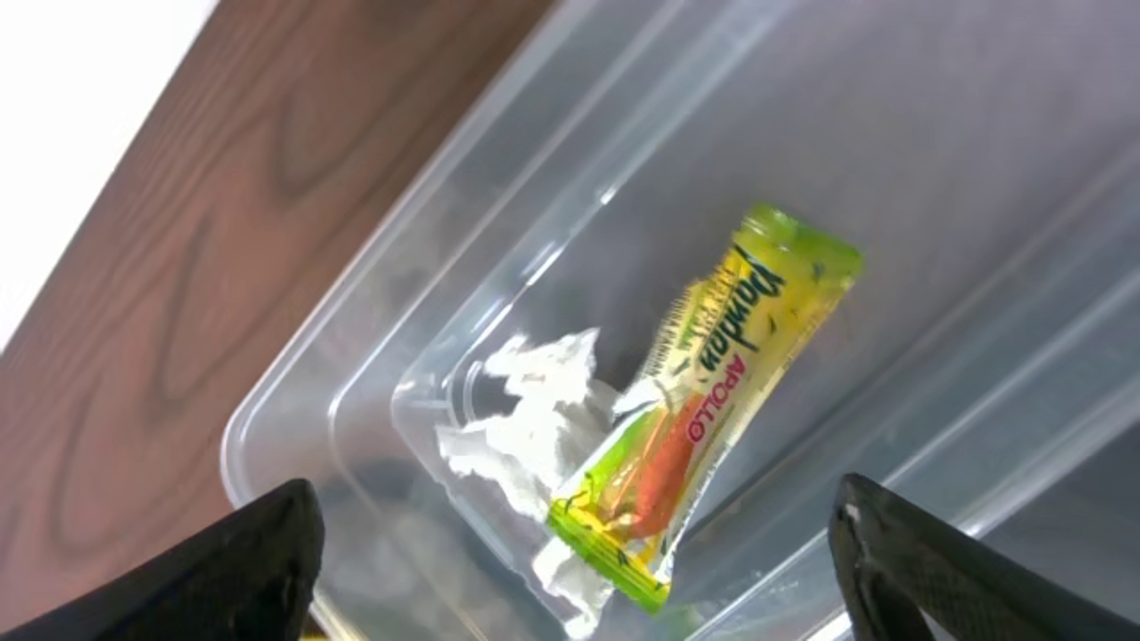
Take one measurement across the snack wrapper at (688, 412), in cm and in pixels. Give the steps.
Physical span ≈ 13.1 cm
Edges: (597, 567), (801, 222)
Apparent span = √((801 − 597)² + (567 − 222)²) = 401 px
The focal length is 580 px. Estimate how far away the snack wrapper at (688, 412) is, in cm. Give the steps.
Distance = focal length × physical span / apparent span = 580 × 13.1 / 401 = 18.9 cm
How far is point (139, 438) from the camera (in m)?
0.30
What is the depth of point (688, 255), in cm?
21.5
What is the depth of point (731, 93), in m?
0.21
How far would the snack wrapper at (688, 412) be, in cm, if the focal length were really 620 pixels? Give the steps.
Distance = focal length × physical span / apparent span = 620 × 13.1 / 401 = 20.3 cm
